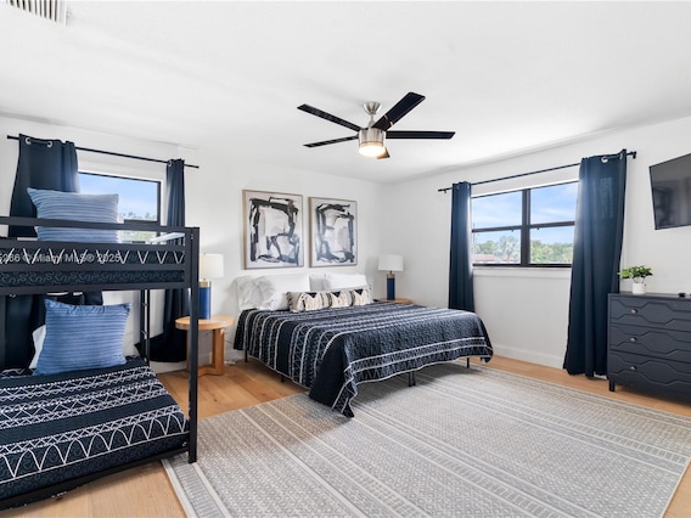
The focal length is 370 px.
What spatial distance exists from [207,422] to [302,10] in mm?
2629

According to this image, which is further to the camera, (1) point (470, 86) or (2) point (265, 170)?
(2) point (265, 170)

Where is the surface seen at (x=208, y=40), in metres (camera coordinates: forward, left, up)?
(2.04, 0.74, 1.18)

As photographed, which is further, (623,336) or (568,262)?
(568,262)

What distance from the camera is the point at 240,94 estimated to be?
2.70m

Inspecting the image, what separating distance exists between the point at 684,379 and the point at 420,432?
2.11 meters

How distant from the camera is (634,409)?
2826 millimetres

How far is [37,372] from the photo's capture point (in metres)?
2.69

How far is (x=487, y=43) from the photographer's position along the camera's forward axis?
6.69 feet

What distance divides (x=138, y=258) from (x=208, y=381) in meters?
1.98

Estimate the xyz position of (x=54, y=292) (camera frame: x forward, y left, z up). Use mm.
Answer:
(1831, 1397, -161)

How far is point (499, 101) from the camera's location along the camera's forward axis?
2.79 metres

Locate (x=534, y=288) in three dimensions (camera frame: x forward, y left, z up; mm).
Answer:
(4149, -2129, -334)

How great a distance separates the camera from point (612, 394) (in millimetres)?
3153

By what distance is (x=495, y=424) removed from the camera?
2600mm

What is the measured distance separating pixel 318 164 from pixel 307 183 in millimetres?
414

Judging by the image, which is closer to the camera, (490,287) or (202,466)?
(202,466)

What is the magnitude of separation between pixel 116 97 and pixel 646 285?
469cm

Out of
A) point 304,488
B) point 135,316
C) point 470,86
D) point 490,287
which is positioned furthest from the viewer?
point 490,287

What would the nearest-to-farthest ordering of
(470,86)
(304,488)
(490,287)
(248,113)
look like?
(304,488) < (470,86) < (248,113) < (490,287)

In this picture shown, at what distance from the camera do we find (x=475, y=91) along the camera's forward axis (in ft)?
8.63

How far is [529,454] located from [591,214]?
250 cm

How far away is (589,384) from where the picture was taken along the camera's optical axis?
3421 millimetres
